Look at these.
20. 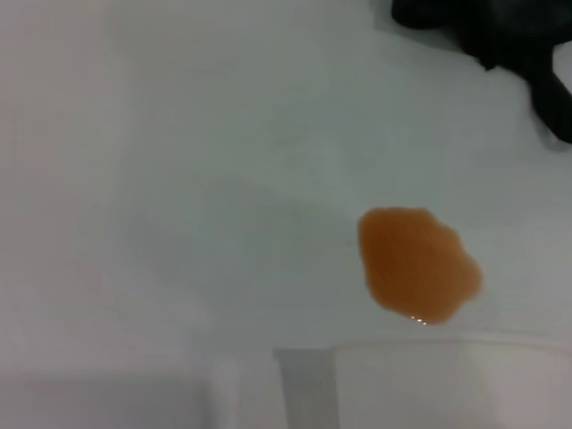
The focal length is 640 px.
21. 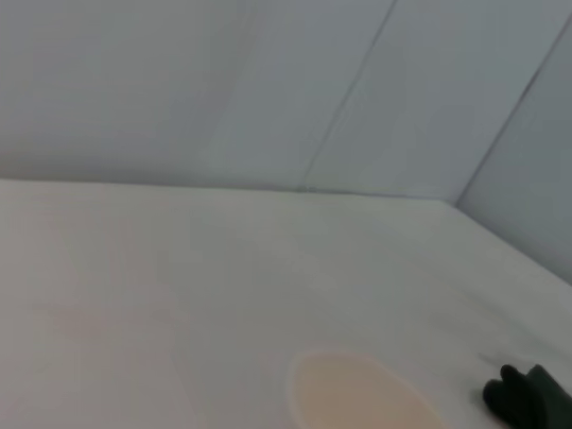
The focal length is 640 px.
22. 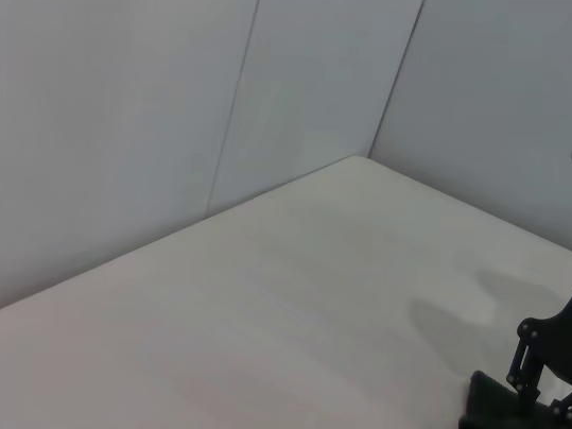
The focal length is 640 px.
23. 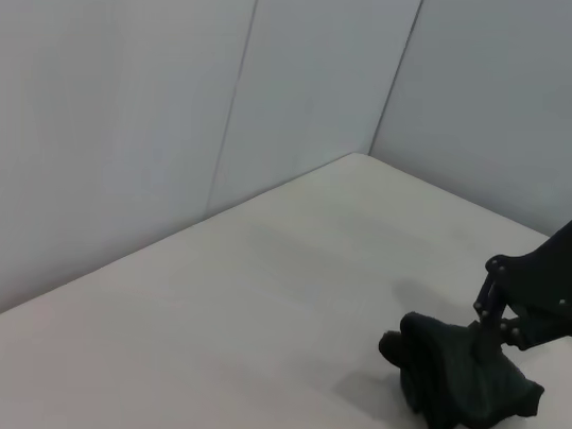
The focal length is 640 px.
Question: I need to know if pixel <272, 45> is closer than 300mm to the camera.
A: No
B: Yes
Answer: A

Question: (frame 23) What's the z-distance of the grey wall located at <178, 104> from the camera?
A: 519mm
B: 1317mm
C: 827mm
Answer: A

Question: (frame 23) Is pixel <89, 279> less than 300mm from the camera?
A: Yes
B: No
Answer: B

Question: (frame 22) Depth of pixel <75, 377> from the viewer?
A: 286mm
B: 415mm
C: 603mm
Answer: B

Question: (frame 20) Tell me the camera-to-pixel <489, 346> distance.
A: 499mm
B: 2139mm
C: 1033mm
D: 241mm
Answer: D

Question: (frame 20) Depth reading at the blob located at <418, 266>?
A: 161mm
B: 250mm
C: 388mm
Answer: B

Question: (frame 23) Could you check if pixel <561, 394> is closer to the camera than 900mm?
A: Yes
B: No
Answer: A

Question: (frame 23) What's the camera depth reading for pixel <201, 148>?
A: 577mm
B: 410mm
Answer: A

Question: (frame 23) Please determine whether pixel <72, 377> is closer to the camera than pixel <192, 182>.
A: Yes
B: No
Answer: A

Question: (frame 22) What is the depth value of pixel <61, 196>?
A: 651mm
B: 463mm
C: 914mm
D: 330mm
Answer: B

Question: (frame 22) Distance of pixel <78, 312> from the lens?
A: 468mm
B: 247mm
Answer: A

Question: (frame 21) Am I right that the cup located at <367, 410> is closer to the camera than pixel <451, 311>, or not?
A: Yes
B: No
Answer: A

